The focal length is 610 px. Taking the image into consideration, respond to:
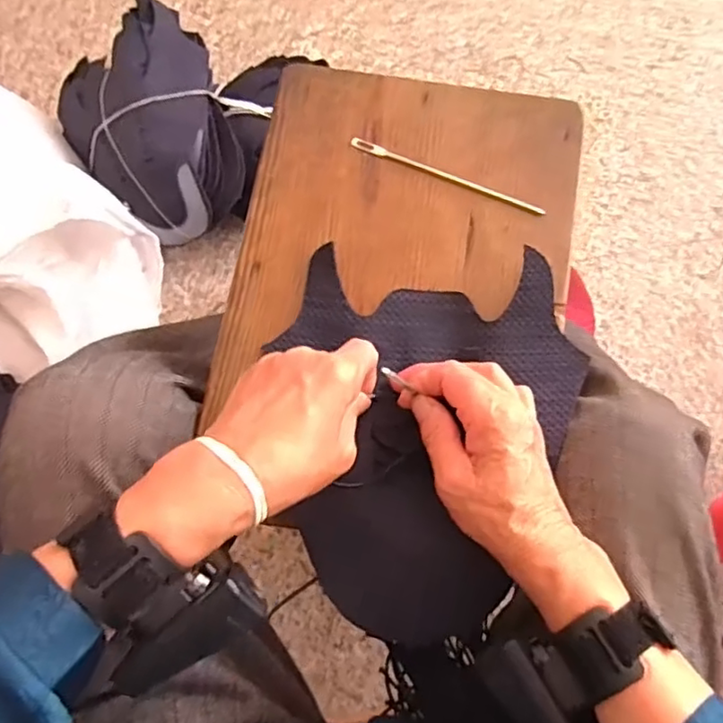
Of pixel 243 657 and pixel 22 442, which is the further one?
pixel 243 657

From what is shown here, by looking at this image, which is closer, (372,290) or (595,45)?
(372,290)

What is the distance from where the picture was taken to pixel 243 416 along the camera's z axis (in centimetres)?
32.2

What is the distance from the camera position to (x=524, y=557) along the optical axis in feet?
0.999

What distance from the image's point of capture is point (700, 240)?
83.3 cm

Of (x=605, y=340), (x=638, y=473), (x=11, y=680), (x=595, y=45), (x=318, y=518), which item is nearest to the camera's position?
(x=11, y=680)

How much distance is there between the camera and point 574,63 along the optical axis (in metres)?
0.919

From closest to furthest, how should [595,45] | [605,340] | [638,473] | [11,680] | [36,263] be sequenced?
[11,680] → [638,473] → [36,263] → [605,340] → [595,45]

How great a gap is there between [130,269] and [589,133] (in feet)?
2.197

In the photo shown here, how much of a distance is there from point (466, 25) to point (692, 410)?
2.212ft

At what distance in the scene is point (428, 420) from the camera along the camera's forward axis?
361mm

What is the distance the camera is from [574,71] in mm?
917

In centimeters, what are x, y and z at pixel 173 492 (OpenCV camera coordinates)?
(-8.6, 6.1, 29.5)

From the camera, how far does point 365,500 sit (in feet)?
1.260

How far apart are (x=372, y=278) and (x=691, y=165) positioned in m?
0.684

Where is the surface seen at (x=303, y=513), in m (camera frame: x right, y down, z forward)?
(-0.035, 0.095, 0.385)

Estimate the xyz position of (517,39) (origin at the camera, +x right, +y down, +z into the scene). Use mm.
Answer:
(244, -501, 939)

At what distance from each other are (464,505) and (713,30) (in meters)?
0.962

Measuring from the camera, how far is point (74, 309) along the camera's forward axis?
0.658 meters

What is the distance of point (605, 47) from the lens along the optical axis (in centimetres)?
91.9

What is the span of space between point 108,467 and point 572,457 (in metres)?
0.275

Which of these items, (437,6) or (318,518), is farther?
(437,6)

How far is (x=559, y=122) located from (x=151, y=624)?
0.409 meters
